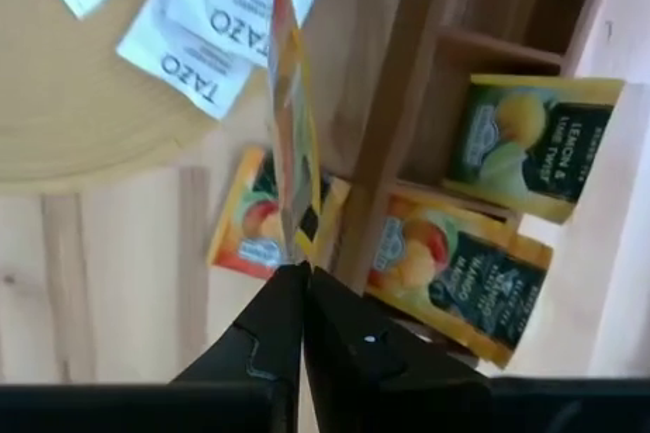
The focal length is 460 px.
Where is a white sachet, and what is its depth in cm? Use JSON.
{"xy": [169, 52], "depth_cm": 24.4}
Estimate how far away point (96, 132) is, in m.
0.26
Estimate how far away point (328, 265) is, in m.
0.28
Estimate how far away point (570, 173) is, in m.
0.20
